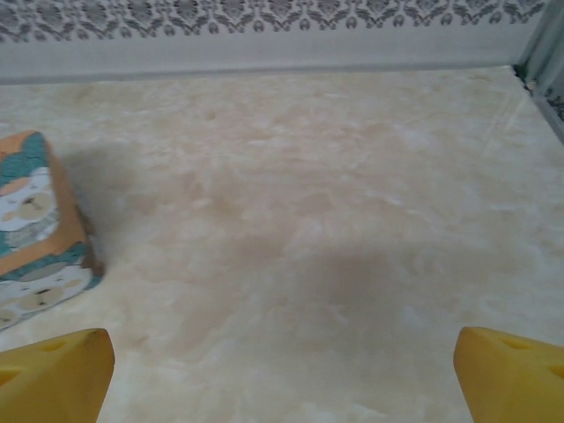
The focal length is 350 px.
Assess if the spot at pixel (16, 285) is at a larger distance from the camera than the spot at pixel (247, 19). nope
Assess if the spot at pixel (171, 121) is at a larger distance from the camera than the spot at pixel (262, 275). yep
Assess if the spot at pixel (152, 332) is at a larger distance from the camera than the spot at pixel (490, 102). nope
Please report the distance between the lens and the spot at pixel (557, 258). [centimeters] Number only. 27.1
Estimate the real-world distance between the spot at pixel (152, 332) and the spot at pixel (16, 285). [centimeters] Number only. 9.7
